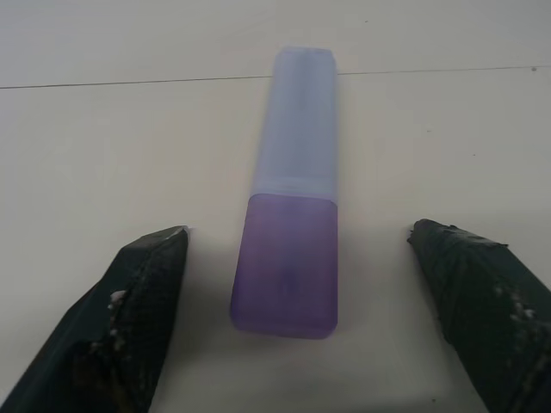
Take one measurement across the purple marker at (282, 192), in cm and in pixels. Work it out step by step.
True size ≈ 2.5 cm
Endpoints: (251, 192), (337, 192)
Size in the image = 337 − 251 = 86 px
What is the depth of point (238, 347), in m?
0.086
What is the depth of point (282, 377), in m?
0.083
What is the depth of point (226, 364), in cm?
8.4
